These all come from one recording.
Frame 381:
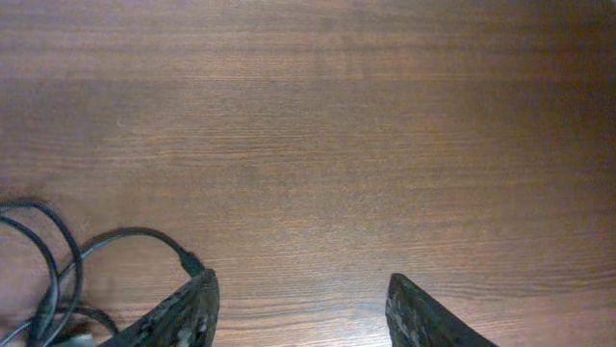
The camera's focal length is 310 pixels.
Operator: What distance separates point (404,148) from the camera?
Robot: 379 millimetres, roughly.
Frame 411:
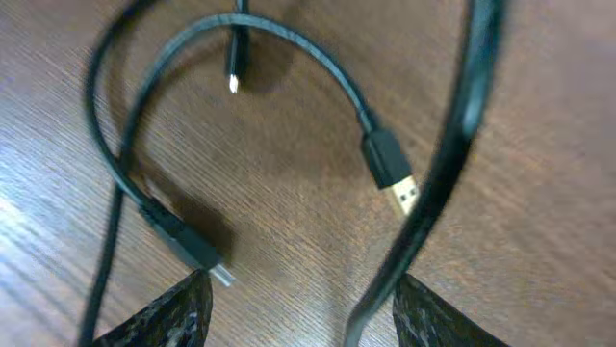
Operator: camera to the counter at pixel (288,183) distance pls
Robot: It's 156 millimetres away.
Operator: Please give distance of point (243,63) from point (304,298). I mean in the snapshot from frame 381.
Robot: About 276 millimetres, straight-line.
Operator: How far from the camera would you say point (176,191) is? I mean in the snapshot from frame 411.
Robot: Roughly 156 millimetres.
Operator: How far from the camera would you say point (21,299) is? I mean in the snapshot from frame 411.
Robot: 153 millimetres from the camera.
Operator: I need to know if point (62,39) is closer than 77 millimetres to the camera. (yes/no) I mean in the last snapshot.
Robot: No
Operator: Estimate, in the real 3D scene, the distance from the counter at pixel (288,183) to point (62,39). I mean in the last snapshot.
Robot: I get 140 millimetres.
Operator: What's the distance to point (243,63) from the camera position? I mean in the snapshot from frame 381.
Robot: About 377 millimetres.
